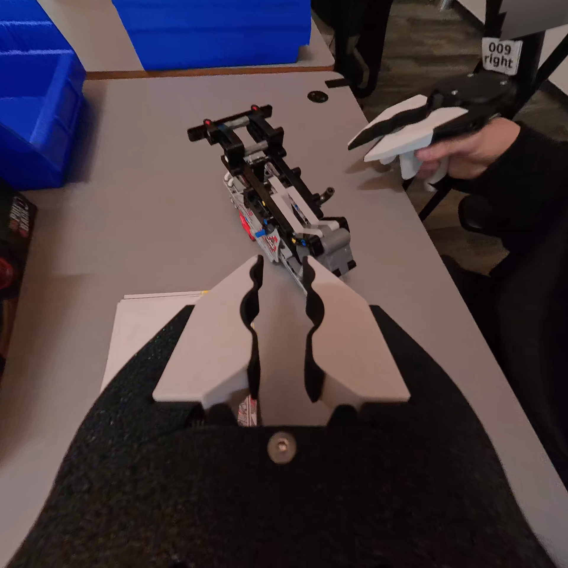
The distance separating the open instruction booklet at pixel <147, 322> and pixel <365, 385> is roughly 0.220m.
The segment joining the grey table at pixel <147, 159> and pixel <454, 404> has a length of 0.391m.
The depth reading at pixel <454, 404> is 0.062m.
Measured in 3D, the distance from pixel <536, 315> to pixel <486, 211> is 0.185m.
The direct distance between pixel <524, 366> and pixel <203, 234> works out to 0.361m.
